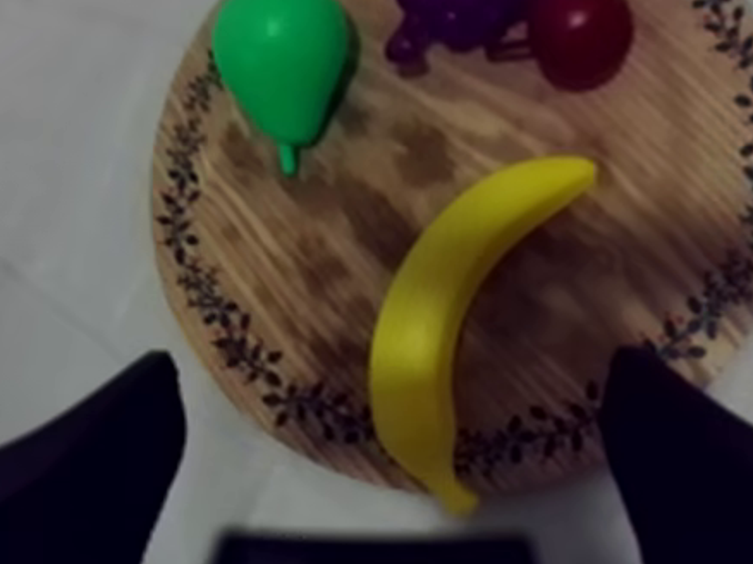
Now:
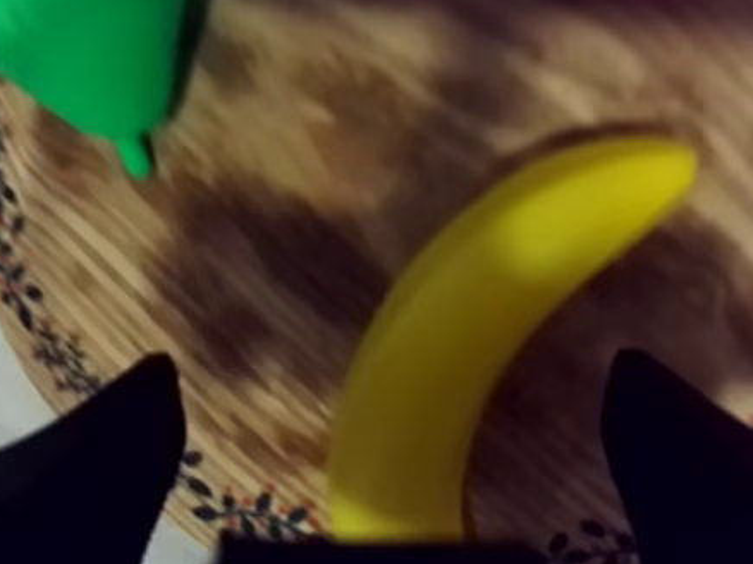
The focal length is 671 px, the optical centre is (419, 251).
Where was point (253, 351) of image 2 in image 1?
[334, 286]
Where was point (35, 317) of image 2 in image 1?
[187, 255]
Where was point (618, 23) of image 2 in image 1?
[563, 110]
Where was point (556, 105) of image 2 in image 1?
[527, 151]
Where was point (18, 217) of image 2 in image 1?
[195, 191]
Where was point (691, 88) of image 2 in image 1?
[601, 143]
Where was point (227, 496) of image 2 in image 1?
[292, 385]
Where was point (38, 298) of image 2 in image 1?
[194, 243]
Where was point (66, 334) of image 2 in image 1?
[207, 268]
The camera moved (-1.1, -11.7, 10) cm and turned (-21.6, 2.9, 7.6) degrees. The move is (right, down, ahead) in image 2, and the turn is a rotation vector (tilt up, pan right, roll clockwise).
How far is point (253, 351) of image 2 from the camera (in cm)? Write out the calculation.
In image 1: (334, 286)
Lens distortion: small
With the camera's turn undone = (334, 286) rotated by (21.6, -2.9, -7.6) degrees = (282, 39)
Disparity in y = 39 − 351 = -312 px
Pixels from centre = 39 − 251 = -212 px
Depth = (focal length × move down − pixels from centre × move ahead) ÷ disparity = (671 × (-11.7) − (-212) × 10) ÷ (-312) = (-7850.7 − (-2120)) ÷ (-312) = -5730.7 ÷ (-312) = 18.4 cm
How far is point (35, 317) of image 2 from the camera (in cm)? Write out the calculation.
In image 1: (187, 255)
Lens distortion: too large to triangulate
Depth ≈ 18.8 cm
